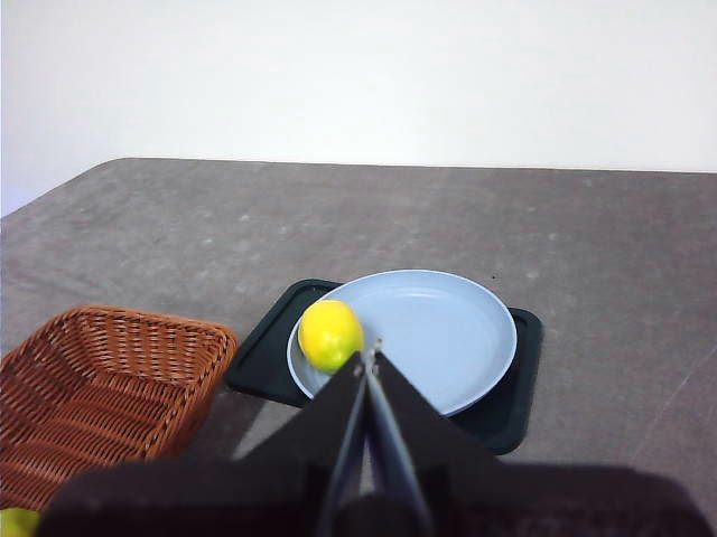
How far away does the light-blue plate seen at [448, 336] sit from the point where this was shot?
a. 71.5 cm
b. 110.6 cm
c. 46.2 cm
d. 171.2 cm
c
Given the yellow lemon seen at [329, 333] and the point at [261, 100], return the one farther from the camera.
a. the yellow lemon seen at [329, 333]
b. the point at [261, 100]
b
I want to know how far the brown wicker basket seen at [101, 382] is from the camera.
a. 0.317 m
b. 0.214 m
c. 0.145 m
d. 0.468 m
d
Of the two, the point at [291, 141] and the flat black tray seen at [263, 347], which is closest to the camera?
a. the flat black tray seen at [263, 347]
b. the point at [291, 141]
a
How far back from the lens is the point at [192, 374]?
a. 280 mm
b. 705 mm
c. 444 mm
c
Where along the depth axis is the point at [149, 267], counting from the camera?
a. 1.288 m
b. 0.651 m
b
